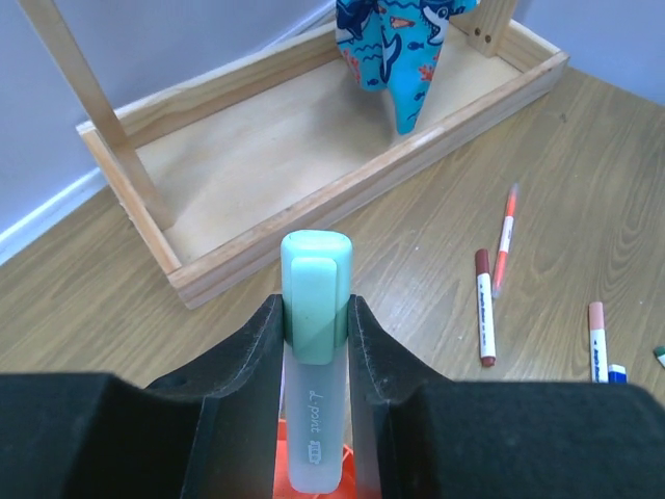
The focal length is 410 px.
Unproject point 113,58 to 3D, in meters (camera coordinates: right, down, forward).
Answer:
(-0.234, -0.207, 0.425)

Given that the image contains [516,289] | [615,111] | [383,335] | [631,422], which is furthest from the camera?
[615,111]

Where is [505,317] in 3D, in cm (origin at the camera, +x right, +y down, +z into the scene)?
(16.9, 6.3, 40.2)

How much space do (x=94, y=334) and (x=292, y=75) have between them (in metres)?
0.398

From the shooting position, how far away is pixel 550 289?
420mm

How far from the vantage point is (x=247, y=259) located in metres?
0.386

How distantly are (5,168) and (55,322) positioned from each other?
16.1 centimetres

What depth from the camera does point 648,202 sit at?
19.09 inches

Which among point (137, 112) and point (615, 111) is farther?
point (615, 111)

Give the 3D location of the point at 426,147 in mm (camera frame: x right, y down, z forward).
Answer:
(102, -120, 454)

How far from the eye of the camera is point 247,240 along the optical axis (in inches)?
14.62

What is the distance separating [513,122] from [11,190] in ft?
1.957

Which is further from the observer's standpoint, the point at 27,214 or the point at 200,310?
the point at 27,214

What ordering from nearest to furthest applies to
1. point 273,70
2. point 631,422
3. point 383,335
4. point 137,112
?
point 631,422, point 383,335, point 137,112, point 273,70

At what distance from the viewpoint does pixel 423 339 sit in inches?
15.24

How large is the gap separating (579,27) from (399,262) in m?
0.494

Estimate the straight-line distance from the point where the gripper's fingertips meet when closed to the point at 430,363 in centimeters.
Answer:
25.9

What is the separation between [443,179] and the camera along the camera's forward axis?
0.488m

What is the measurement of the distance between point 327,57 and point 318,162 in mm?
187

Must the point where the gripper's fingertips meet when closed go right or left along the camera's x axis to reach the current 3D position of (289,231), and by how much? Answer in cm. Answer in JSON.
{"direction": "left", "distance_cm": 3.8}

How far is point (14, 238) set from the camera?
16.61 inches

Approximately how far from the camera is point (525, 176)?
49.6 cm

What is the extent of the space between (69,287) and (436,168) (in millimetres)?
421

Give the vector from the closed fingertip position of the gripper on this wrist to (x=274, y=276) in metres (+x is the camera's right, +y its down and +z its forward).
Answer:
(-0.055, 0.003, 0.264)

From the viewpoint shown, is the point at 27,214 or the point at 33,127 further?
the point at 27,214

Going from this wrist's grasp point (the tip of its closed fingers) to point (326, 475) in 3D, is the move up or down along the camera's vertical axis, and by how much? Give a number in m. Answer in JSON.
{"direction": "down", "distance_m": 0.073}

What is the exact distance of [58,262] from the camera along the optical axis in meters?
0.409
